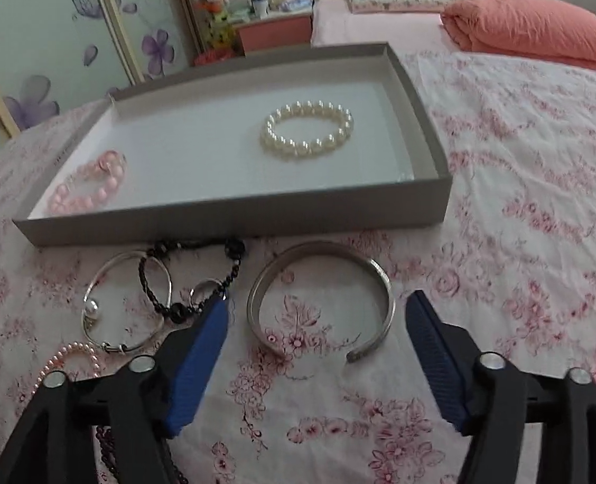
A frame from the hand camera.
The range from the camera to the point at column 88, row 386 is 7.1 centimeters.
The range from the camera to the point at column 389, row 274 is 15.6 centimeters.
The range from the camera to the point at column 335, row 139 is 21.9 centimeters.
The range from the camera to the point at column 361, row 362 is 13.2 centimeters.
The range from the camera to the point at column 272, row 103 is 27.7 centimeters.
